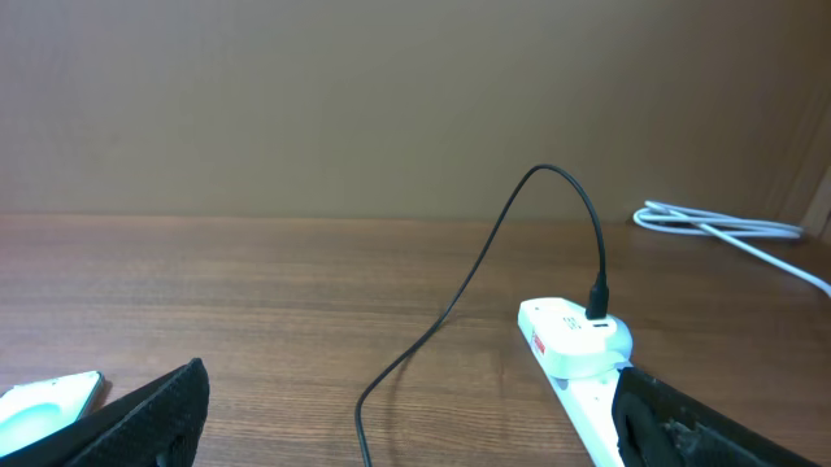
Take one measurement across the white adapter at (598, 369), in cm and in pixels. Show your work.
True size ≈ 6.4 cm
Edges: (555, 393), (631, 351)
Size in the image = √((631 − 555)² + (393 − 351)²) = 87 px
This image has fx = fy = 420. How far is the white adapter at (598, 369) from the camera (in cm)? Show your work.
Depth = focal length × true size ÷ size in the image = 420 × 6.4 ÷ 87 = 30.9 cm
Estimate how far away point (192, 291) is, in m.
0.459
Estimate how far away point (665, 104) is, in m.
0.549
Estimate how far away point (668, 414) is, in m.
0.075
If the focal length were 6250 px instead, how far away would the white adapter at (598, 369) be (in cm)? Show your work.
Depth = focal length × true size ÷ size in the image = 6250 × 6.4 ÷ 87 = 459.8 cm
